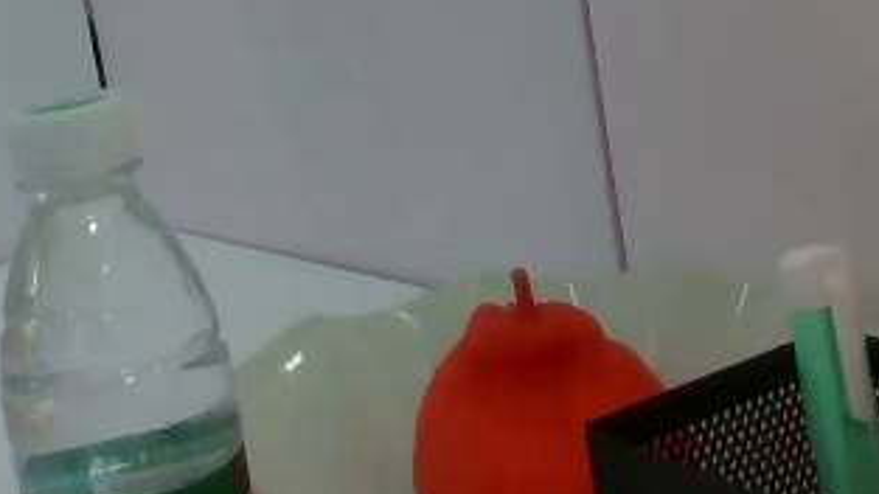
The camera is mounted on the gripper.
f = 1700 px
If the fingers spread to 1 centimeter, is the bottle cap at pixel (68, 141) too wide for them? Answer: Yes
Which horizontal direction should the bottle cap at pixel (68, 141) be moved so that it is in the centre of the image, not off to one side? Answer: Right
